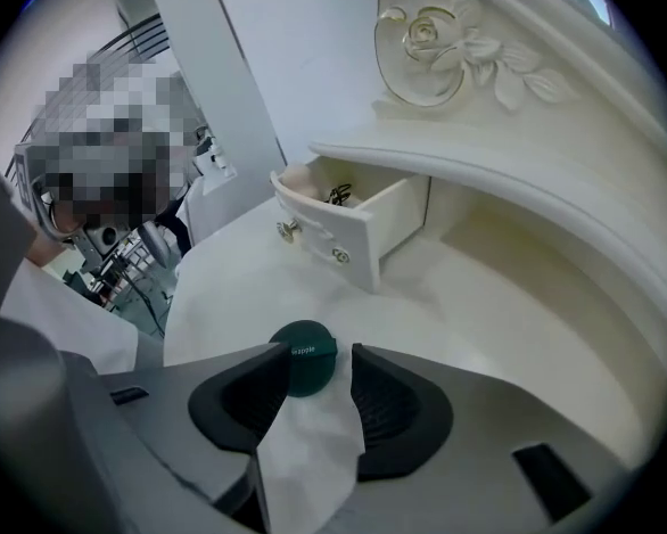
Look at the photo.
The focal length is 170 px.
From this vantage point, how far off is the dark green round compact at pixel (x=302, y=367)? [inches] ~4.1 inches
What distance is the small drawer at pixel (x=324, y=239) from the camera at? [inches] ~5.0 inches
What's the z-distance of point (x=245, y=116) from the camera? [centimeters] ~53.8 centimeters
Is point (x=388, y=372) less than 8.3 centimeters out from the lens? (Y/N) Y
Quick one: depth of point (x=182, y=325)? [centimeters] ~16.5 centimeters
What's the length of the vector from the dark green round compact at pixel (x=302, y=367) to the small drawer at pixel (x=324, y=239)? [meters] ~0.090 meters
